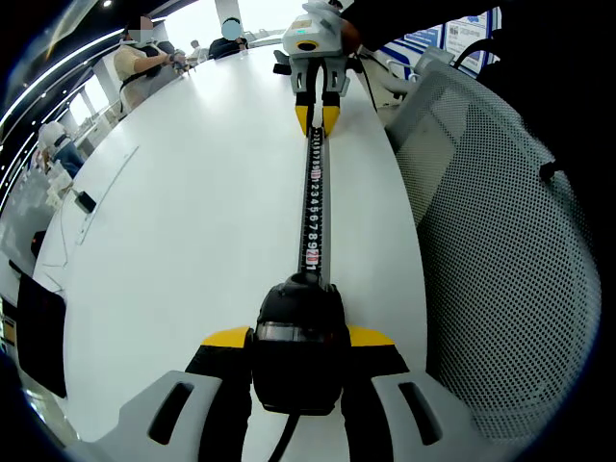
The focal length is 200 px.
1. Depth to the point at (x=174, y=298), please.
Roughly 18.2 centimeters.
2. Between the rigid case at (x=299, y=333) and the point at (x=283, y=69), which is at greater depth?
The point at (x=283, y=69) is deeper.
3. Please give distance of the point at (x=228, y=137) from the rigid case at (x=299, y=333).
~35.3 centimeters
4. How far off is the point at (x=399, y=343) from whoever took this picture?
About 14.8 centimeters.
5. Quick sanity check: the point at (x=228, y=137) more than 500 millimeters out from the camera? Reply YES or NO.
NO
